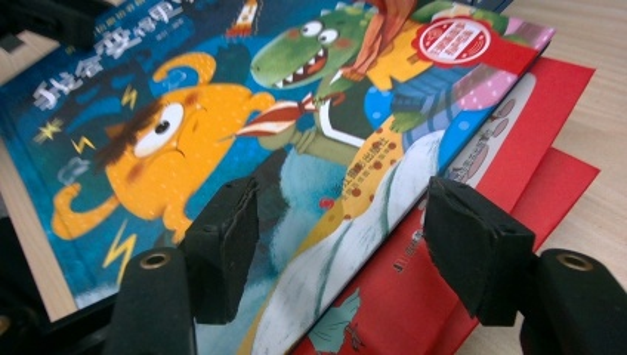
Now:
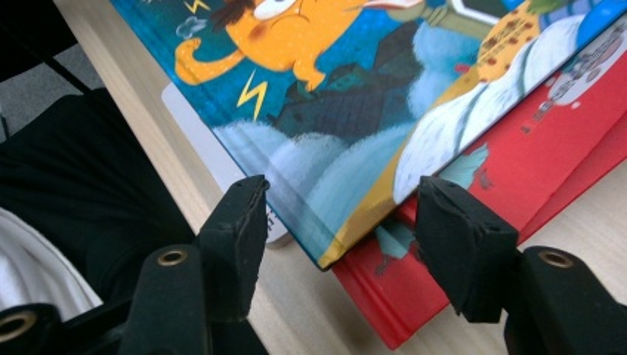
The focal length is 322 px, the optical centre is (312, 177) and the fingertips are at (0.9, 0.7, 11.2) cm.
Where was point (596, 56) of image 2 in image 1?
[466, 170]
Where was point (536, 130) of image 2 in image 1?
[409, 267]
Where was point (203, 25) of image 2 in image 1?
[85, 168]
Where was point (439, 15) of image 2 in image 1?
[308, 140]
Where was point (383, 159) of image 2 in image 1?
[241, 328]
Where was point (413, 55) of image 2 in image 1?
[279, 191]
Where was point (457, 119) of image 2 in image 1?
[319, 269]
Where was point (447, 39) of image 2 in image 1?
[313, 168]
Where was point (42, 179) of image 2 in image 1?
out of view
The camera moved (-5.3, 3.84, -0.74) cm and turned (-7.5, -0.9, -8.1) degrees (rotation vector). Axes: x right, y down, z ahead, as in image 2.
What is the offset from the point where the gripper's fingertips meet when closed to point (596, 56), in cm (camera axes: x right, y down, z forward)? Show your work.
Same point in image 1: (466, 170)
Lens distortion: small
With the camera's turn undone = (466, 170) rotated by (7.5, 0.9, 8.1) degrees = (476, 150)
Parallax in x = 476 - 596 = -120 px
Pixels from centre = 476 - 312 = 164 px
Depth = (focal length * move right - pixels from centre * move ahead) / parallax = (322 * (-5.3) - 164 * (-0.74)) / (-120) = (-1706.6 - (-121.36)) / (-120) = -1585.24 / (-120) = 13.2 cm
Right of the camera = (x - centre x) * depth / focal length = (596 - 312) * 13.2 / 322 = 11.6 cm
Down from the camera = (y - centre y) * depth / focal length = (56 - 177) * 13.2 / 322 = -5.0 cm
From the fingertips = (right, down, depth) - fingertips = (11.6, -5.0, 13.2) - (0.9, 0.7, 11.2) = (10.7, -5.7, 2.0) cm
Is that point where the fingertips would close? no
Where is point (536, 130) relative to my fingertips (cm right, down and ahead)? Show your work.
Same point in image 1: (409, 267)
Lens distortion: small
With the camera's turn undone = (409, 267) rotated by (7.5, 0.9, 8.1) degrees = (401, 236)
Parallax in x = 401 - 536 = -135 px
Pixels from centre = 401 - 312 = 89 px
Depth = (focal length * move right - pixels from centre * move ahead) / parallax = (322 * (-5.3) - 89 * (-0.74)) / (-135) = (-1706.6 - (-65.86)) / (-135) = -1640.74 / (-135) = 12.2 cm
Right of the camera = (x - centre x) * depth / focal length = (536 - 312) * 12.2 / 322 = 8.5 cm
Down from the camera = (y - centre y) * depth / focal length = (130 - 177) * 12.2 / 322 = -1.8 cm
From the fingertips = (right, down, depth) - fingertips = (8.5, -1.8, 12.2) - (0.9, 0.7, 11.2) = (7.6, -2.5, 1.0) cm
Is that point where the fingertips would close? no
